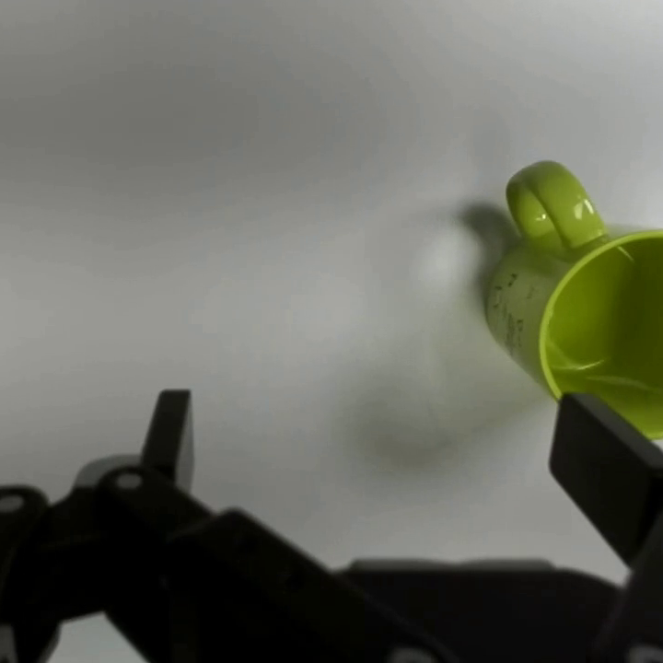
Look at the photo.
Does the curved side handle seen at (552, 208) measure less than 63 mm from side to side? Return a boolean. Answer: true
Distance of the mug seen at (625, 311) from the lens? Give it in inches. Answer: 13 in
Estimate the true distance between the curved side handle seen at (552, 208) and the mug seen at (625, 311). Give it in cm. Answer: 9 cm
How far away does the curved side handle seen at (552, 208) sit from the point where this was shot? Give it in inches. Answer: 11 in
